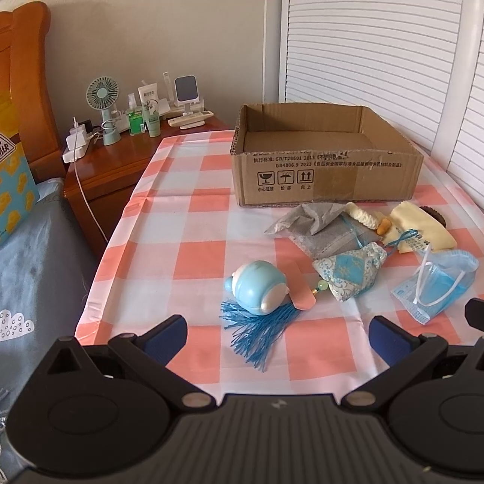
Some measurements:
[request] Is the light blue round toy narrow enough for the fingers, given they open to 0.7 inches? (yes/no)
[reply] no
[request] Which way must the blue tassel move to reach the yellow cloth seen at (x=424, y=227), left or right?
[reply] right
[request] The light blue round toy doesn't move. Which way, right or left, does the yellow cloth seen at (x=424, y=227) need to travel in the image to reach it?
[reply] left
